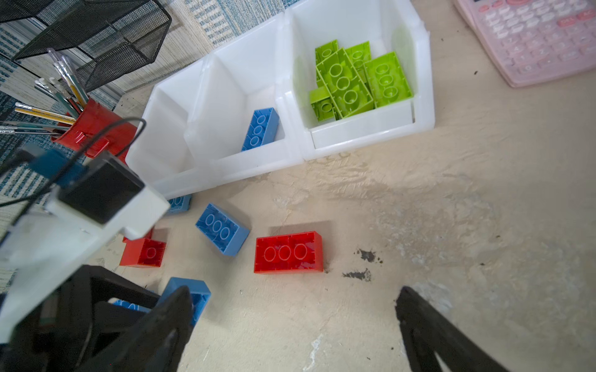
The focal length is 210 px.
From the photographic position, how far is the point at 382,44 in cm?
27.2

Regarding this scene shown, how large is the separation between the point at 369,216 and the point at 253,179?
15.2 cm

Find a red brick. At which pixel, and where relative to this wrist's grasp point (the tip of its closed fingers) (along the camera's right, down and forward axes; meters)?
[288, 253], offset (-0.005, 0.011, 0.105)

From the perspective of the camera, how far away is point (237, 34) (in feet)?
1.553

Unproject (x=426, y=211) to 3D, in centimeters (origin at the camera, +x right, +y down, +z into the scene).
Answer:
(11.3, 2.2, 18.1)

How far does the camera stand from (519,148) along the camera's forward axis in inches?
6.70

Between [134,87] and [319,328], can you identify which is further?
[134,87]

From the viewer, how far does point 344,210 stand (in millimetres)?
211

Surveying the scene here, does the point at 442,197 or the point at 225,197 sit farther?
the point at 225,197

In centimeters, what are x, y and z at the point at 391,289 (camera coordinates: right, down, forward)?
(7.8, 8.0, 16.9)

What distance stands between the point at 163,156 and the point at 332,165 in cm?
26.5

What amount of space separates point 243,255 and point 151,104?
269 millimetres

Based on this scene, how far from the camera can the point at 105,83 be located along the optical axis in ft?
1.544

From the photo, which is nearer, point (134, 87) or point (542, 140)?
point (542, 140)

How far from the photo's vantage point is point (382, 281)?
0.174 metres

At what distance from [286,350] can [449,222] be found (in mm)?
172

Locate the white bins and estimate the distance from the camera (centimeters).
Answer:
(354, 135), 19.6 centimeters

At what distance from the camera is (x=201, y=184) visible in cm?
26.9

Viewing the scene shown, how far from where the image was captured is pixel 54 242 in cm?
11.7
